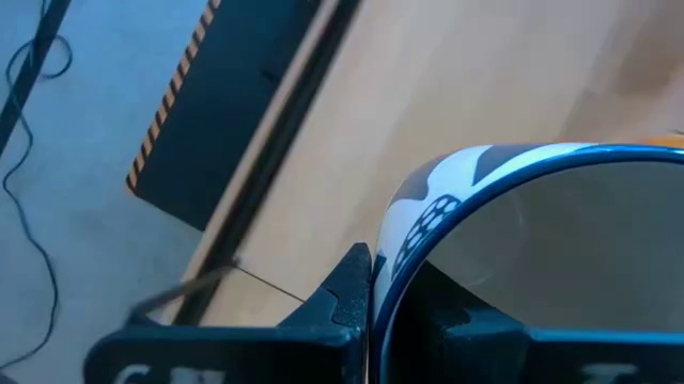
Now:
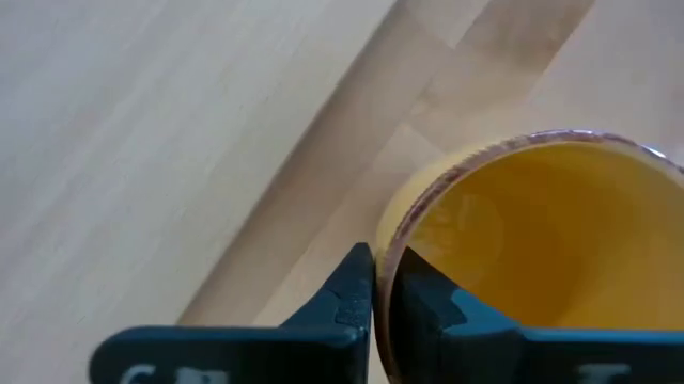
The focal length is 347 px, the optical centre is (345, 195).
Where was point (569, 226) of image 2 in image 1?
out of view
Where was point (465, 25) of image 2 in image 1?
[605, 81]
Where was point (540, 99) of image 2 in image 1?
[664, 114]
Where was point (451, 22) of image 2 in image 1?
[596, 82]
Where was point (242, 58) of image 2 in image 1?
[508, 132]
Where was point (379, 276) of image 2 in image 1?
on the gripper
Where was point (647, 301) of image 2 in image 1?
out of view
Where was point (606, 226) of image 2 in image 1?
out of view
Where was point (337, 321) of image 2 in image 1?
on the gripper
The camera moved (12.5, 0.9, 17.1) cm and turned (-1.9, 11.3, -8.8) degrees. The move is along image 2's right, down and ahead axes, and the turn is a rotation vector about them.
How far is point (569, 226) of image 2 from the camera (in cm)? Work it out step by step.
In image 1: out of view, so can't triangulate
Depth ≈ 12.6 cm
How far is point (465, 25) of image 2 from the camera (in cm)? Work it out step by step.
In image 1: (605, 81)
Lens distortion: small
With the camera's turn undone = (605, 81) rotated by (1.9, -11.3, 8.8) degrees = (526, 114)
Shift in y = 114 - 25 = 89 px
Pixels from centre = 114 - 195 = -81 px
Depth = (focal length × move down - pixels from centre × move ahead) / shift = (347 × 0.9 - (-81) × 17.1) / 89 = (312.3 - (-1385.1)) / 89 = 1697.4 / 89 = 19.1 cm
